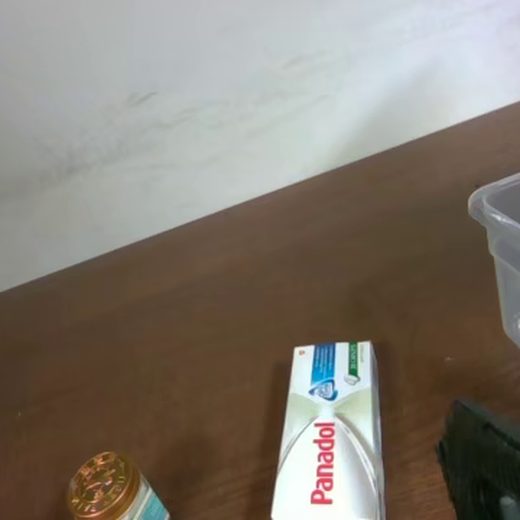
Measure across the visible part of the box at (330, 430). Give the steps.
Real size ≈ 5.2 cm
Opposite edges: (283, 430), (379, 430)
Size in pixels = 379 - 283 = 96 px
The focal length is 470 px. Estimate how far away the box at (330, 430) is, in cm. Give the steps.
Depth = focal length · real size / size in pixels = 470 · 5.2 / 96 = 25.5 cm
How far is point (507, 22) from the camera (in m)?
0.56
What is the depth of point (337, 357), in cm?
30.1
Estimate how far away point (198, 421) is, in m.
0.33
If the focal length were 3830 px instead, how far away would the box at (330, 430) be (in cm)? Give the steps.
Depth = focal length · real size / size in pixels = 3830 · 5.2 / 96 = 207.5 cm
